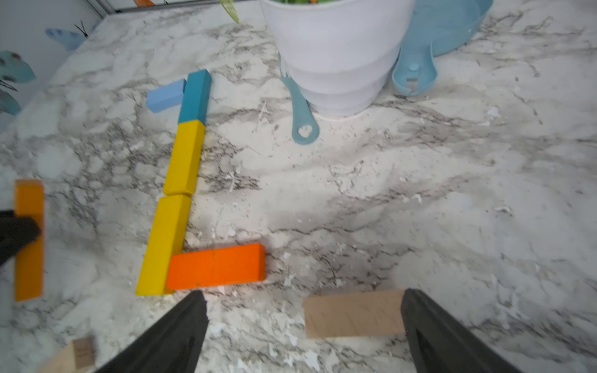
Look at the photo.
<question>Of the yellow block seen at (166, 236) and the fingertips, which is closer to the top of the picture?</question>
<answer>The yellow block seen at (166, 236).</answer>
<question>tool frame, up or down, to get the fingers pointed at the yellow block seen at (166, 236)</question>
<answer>Down.</answer>
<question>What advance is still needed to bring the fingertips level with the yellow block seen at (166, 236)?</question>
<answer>10.0 centimetres.</answer>
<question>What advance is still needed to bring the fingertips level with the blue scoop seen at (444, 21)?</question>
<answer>24.6 centimetres.</answer>
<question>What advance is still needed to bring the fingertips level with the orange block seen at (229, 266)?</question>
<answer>6.9 centimetres.</answer>
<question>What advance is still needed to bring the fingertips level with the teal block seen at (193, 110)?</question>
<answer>21.9 centimetres.</answer>
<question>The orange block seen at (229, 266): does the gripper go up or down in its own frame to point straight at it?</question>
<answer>Down.</answer>
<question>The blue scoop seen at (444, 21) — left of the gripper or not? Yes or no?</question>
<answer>No.</answer>
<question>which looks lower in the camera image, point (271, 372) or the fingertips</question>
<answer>Point (271, 372).</answer>
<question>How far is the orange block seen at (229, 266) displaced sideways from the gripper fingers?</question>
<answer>Left by 6.2 centimetres.</answer>
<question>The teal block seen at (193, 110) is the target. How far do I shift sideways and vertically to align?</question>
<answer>Left by 14.0 centimetres, up by 4.8 centimetres.</answer>
